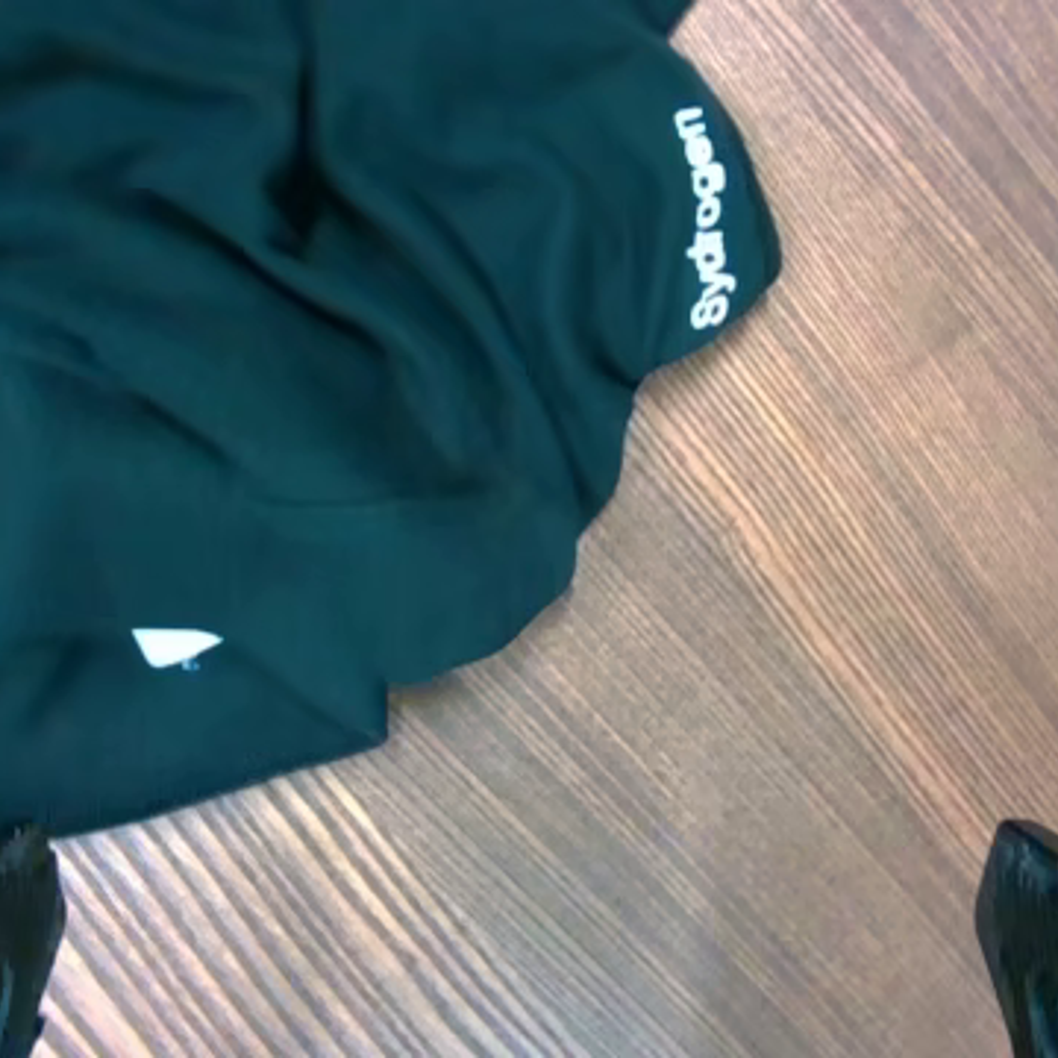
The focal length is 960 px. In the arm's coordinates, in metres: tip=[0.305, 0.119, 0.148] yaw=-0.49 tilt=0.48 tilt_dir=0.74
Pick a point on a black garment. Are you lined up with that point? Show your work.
Black garment: at (136, 310)
Going straight down, the gripper lands at: (432, 681)
Gap right in the picture ≈ -0.060 m
Gap up in the picture ≈ 0.077 m
Picture right, in the arm's axes = (cos(yaw), sin(yaw)) = (cos(-0.49), sin(-0.49)) = (0.882, -0.471)
Picture up, in the arm's axes = (-sin(yaw), cos(yaw)) = (0.471, 0.882)
Move = gap right * picture right + gap up * picture up = -0.060 * (0.882, -0.471) + 0.077 * (0.471, 0.882) = (-0.017, 0.096) m
New position = tip + move = (0.305, 0.119) + (-0.017, 0.096) = (0.288, 0.215) m
Distance to move = sqrt((-0.017)^2 + 0.096^2) = 0.097 m
Lined up (within 0.02 m)? 0.097 >= 0.02, so no
